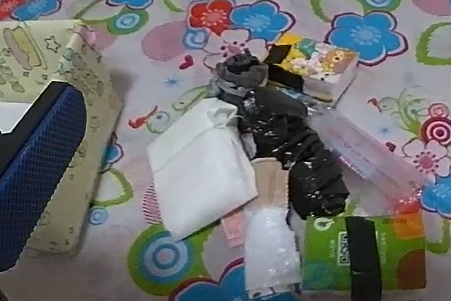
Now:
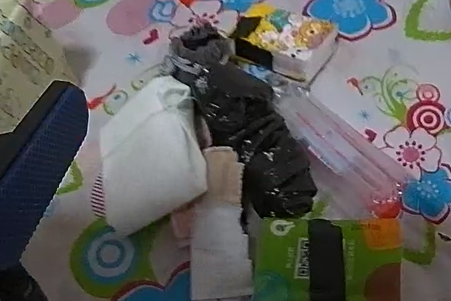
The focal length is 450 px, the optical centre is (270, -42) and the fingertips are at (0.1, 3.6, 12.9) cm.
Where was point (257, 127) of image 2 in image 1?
[296, 140]
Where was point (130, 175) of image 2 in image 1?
[183, 185]
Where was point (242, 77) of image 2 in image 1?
[282, 98]
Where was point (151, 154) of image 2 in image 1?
[203, 167]
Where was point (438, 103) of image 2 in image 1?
[448, 119]
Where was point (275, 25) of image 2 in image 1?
[303, 52]
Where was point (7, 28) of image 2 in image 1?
[68, 55]
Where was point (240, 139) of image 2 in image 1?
[282, 151]
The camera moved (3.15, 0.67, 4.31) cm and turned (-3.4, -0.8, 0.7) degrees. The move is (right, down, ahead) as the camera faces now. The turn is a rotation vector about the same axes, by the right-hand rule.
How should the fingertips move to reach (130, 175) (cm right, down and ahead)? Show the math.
Match in image 1: (183, 185)
Lens distortion: too large to triangulate
Depth by eye: about 23.5 cm
Right of the camera: about -8.3 cm
Down from the camera: about 12.8 cm
From the fingertips = (right, down, depth) - fingertips = (-8.3, 12.8, 23.5) - (0.1, 3.6, 12.9) = (-8.4, 9.2, 10.6) cm
Between the fingers? no
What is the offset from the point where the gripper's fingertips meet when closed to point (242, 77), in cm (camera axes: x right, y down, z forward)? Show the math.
Match in image 1: (282, 98)
Lens distortion: small
Corrected for the turn = (282, 98) rotated by (3.4, 0.8, -0.7) degrees = (290, 69)
Disparity in x = 290 - 242 = 48 px
Pixels from centre = 290 - 270 = 20 px
Depth = (focal length * move right - pixels from centre * move ahead) / disparity = (450 * 3.15 - 20 * 4.31) / 48 = (1417.5 - 86.2) / 48 = 1331.3 / 48 = 27.7 cm
Right of the camera: about -1.8 cm
Down from the camera: about 7.5 cm
From the fingertips = (right, down, depth) - fingertips = (-1.8, 7.5, 27.7) - (0.1, 3.6, 12.9) = (-1.9, 3.9, 14.8) cm
Between the fingers? no
